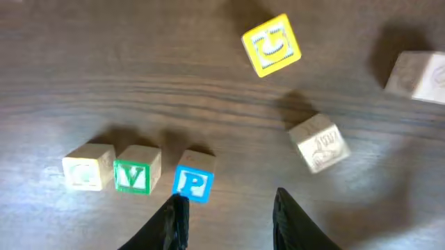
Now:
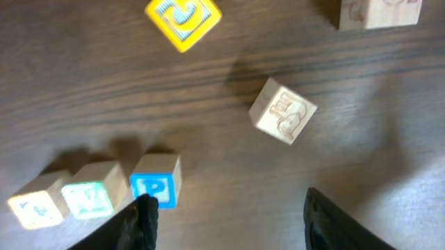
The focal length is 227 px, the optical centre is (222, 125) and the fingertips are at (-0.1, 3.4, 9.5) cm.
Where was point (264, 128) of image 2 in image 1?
[304, 155]
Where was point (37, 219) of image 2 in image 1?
[81, 182]
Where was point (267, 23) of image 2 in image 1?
[326, 69]
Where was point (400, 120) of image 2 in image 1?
[413, 177]
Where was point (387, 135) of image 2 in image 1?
[399, 187]
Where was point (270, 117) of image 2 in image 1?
[312, 146]
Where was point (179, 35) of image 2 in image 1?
[262, 63]
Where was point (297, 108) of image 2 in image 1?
[335, 147]
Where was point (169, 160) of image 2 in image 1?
[210, 161]
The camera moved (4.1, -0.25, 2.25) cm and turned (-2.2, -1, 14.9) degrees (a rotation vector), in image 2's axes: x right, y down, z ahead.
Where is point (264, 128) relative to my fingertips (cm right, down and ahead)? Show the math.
Same point in image 1: (304, 155)
Lens distortion: small
With the camera's turn undone = (304, 155) rotated by (2.2, 1, -14.9) degrees = (312, 124)
Parallax in x = 312 - 264 = 48 px
Pixels from centre = 312 - 222 = 90 px
Depth = (focal length * move right - pixels from centre * move ahead) / parallax = (227 * 4.1 - 90 * 2.25) / 48 = (930.7 - 202.5) / 48 = 728.2 / 48 = 15.2 cm
Right of the camera = (x - centre x) * depth / focal length = (264 - 222) * 15.2 / 227 = 2.8 cm
Down from the camera = (y - centre y) * depth / focal length = (128 - 125) * 15.2 / 227 = 0.2 cm
Offset = (right, down, depth) - fingertips = (2.8, 0.2, 15.2) - (-0.1, 3.4, 9.5) = (2.9, -3.2, 5.7) cm
Would closing now pinch that exact spot? no
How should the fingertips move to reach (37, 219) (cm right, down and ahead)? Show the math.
Same point in image 1: (81, 182)
Lens distortion: small
With the camera's turn undone = (81, 182) rotated by (2.2, 1, -14.9) degrees = (106, 205)
Parallax in x = 106 - 37 = 69 px
Pixels from centre = 106 - 222 = -116 px
Depth = (focal length * move right - pixels from centre * move ahead) / parallax = (227 * 4.1 - (-116) * 2.25) / 69 = (930.7 - (-261)) / 69 = 1191.7 / 69 = 17.3 cm
Right of the camera ≈ -14.3 cm
Down from the camera ≈ 7.2 cm
Offset = (right, down, depth) - fingertips = (-14.3, 7.2, 17.3) - (-0.1, 3.4, 9.5) = (-14.2, 3.8, 7.8) cm
Would closing now pinch that exact spot? no
